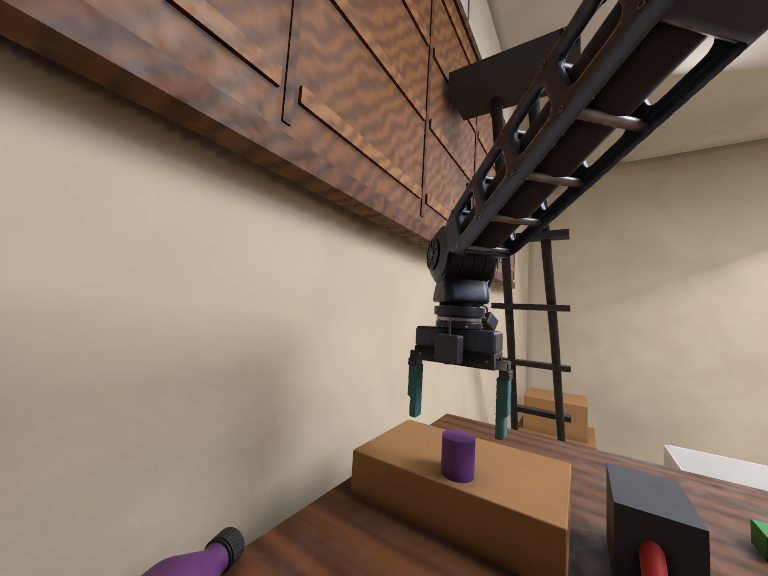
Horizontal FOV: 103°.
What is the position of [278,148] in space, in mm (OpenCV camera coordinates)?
(-155, -205, 447)

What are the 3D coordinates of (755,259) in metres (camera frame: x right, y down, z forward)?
(2.794, -0.214, 2.289)

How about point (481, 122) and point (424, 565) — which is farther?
point (481, 122)

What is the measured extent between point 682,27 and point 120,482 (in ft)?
2.074

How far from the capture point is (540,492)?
14.85 inches

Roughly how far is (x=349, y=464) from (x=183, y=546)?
1.187 feet

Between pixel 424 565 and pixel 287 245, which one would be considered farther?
pixel 287 245

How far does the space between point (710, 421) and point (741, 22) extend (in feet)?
11.083

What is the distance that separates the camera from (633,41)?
166 mm

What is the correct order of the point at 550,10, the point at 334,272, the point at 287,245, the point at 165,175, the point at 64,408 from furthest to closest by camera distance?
the point at 550,10 > the point at 334,272 > the point at 287,245 > the point at 165,175 > the point at 64,408

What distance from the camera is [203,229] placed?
17.16 inches

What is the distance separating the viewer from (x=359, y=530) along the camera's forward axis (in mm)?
383

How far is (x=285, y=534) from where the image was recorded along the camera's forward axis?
1.210ft

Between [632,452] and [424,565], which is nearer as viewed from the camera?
[424,565]

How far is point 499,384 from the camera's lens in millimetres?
382

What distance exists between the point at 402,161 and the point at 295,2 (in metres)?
0.374

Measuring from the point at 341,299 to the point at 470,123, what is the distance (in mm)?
987

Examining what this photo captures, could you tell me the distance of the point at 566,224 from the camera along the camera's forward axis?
2.987 m

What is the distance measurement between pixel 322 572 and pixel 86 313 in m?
0.376

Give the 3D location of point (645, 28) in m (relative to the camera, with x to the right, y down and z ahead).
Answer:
(0.138, -0.137, 0.161)

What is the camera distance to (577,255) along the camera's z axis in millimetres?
2910

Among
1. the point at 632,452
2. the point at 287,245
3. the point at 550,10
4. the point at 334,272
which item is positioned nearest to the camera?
the point at 287,245

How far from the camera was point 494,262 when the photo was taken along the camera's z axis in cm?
40.4
